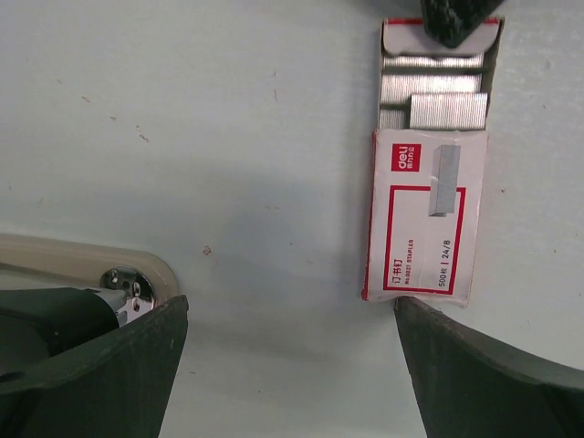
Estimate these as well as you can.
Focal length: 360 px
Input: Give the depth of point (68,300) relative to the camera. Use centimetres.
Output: 12 centimetres
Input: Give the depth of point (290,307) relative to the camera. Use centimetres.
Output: 17 centimetres
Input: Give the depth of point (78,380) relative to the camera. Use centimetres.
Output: 7 centimetres
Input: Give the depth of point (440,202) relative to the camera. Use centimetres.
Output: 13 centimetres
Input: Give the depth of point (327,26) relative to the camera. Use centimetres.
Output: 13 centimetres
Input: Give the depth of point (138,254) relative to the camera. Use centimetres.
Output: 17 centimetres
